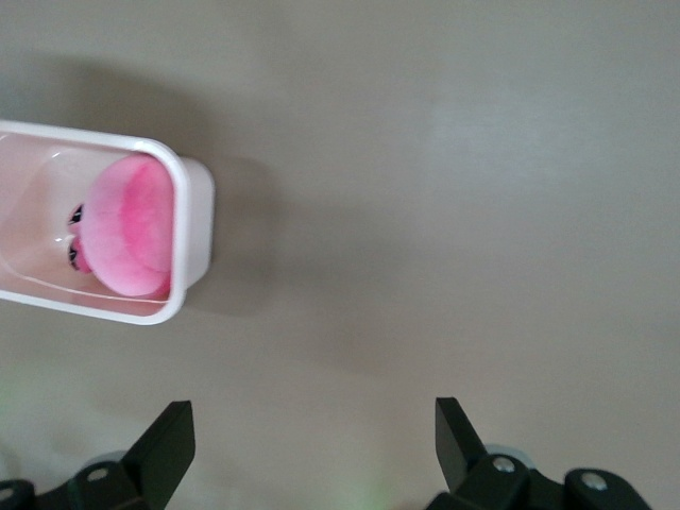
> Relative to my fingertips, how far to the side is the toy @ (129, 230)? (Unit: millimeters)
left: 252 mm
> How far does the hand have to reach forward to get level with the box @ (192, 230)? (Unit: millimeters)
385 mm
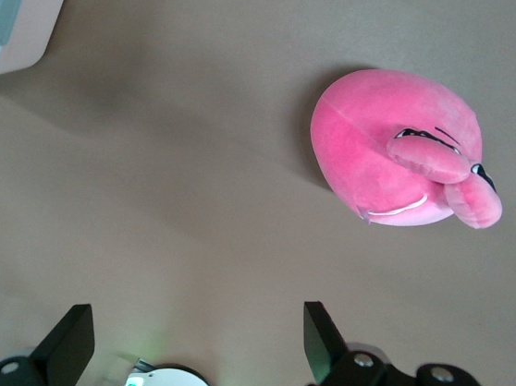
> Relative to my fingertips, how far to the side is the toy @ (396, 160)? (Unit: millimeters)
right: 159 mm
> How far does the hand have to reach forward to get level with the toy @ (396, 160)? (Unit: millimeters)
143 mm
